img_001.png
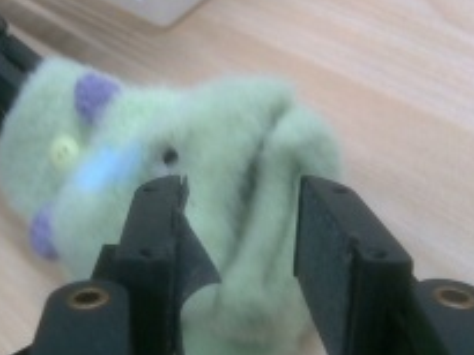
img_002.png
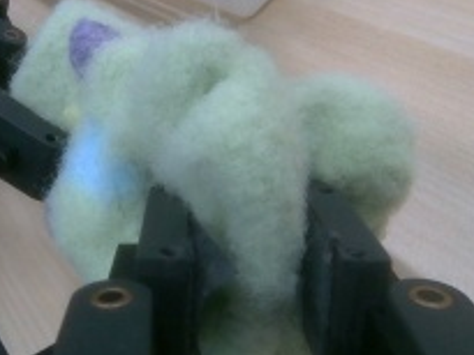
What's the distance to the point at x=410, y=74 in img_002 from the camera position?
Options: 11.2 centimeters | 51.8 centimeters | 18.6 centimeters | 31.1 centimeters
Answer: 18.6 centimeters
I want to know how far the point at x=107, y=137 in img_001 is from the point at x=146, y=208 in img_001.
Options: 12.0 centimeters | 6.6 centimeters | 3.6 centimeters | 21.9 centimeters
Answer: 6.6 centimeters
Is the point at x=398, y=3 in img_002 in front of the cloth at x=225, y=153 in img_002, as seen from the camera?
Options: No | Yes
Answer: No
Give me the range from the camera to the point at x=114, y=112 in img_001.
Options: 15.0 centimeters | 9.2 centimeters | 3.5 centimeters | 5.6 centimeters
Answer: 15.0 centimeters
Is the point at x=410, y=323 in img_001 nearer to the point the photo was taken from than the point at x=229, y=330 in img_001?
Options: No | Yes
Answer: Yes
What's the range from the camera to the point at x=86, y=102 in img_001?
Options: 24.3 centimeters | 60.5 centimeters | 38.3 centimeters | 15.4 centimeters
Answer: 15.4 centimeters
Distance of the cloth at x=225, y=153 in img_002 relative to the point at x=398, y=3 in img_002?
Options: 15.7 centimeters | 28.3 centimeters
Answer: 15.7 centimeters
